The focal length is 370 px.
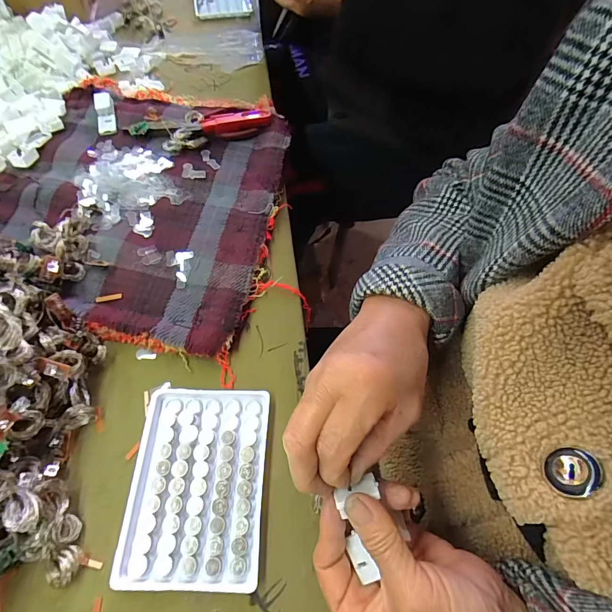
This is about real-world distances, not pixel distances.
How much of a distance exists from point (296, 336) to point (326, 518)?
148 millimetres

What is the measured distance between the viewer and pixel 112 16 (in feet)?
1.972

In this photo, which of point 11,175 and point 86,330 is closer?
point 86,330

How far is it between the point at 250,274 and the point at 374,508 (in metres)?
0.220

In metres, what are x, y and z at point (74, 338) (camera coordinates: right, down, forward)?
(-0.184, 0.026, 0.295)

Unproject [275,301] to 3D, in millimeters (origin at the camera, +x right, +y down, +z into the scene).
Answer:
(-29, -5, 351)

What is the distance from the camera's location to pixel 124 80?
1.641ft

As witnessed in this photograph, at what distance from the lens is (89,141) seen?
17.06 inches

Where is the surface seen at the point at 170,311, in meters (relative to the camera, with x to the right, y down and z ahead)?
(-0.119, 0.005, 0.326)

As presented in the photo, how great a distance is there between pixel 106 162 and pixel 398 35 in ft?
1.399

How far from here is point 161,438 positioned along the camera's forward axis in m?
0.281

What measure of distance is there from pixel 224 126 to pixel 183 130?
0.151 ft

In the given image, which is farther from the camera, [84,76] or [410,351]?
[84,76]

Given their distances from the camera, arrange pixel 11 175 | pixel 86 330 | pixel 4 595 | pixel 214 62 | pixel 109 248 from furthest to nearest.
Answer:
pixel 214 62 > pixel 11 175 > pixel 109 248 > pixel 86 330 > pixel 4 595

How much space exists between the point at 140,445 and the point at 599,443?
290 millimetres

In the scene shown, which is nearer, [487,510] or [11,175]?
[487,510]

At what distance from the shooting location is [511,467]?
0.621 ft

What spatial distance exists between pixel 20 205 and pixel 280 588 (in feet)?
1.357

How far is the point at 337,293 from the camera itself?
1.275m

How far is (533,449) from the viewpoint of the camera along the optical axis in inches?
7.31

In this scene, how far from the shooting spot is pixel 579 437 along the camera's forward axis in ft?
0.583

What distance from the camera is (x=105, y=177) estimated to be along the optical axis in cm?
39.4

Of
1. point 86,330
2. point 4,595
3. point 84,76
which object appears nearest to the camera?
point 4,595
